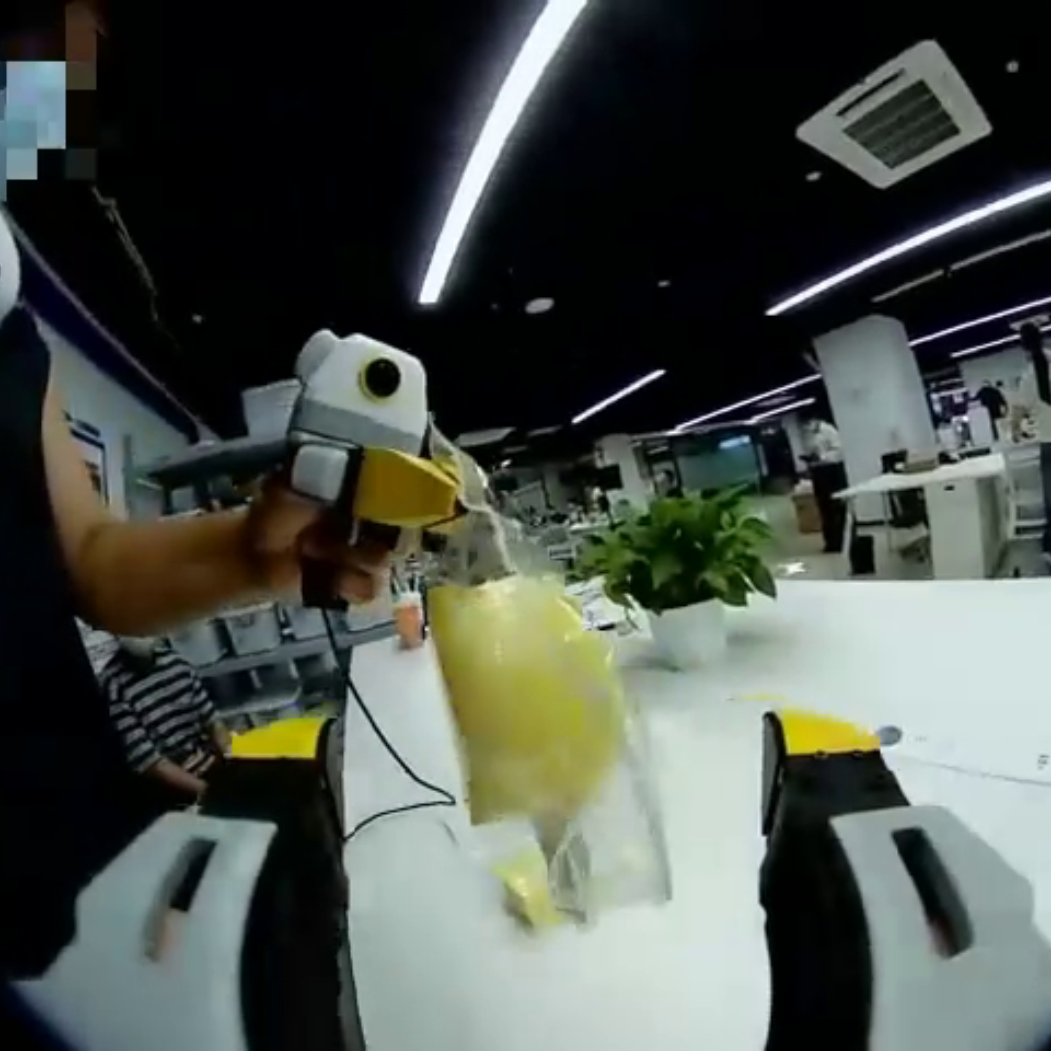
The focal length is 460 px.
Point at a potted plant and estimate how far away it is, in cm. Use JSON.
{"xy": [686, 559], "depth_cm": 76.7}
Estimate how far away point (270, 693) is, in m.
2.210
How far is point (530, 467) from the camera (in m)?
5.659
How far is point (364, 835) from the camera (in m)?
0.449
